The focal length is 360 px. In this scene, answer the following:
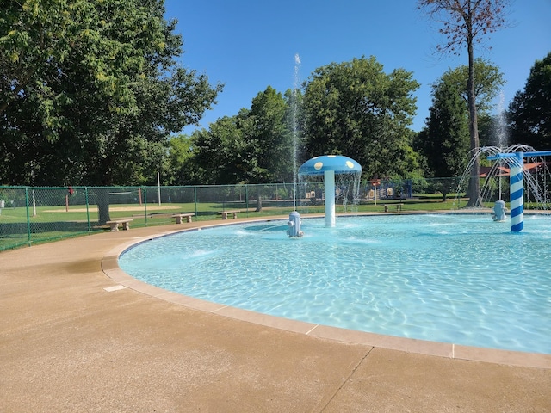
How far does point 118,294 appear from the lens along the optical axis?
20.1 ft

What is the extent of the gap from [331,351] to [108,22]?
1973 centimetres

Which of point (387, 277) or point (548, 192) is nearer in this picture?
point (387, 277)

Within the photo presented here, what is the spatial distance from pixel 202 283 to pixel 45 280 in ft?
10.4

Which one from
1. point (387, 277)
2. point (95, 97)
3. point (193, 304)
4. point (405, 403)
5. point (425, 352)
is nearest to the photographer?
point (405, 403)

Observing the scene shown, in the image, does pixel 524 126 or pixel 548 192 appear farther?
pixel 524 126

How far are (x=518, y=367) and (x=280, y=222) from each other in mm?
18437

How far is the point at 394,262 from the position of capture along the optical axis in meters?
9.27

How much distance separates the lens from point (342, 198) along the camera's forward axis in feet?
112

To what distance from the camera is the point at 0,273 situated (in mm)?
8281

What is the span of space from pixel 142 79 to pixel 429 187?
45.1m

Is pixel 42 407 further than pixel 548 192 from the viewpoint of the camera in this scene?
No

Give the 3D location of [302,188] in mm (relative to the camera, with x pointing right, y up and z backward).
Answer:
(2477, 1612, -32906)

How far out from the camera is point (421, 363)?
3340 millimetres

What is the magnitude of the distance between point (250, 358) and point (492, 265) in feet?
24.8

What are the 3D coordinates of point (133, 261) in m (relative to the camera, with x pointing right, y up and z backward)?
(-4.14, -1.59, -10.46)

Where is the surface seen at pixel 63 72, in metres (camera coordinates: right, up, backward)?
(-10.10, 6.37, -17.16)

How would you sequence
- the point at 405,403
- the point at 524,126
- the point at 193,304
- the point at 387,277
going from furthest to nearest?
the point at 524,126 > the point at 387,277 > the point at 193,304 > the point at 405,403

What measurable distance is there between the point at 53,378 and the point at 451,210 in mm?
26130

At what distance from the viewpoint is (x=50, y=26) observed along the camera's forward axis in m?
12.9

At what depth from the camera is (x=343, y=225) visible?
1866cm

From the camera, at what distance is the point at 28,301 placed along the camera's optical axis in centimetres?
591

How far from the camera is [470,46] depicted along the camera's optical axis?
27516 mm
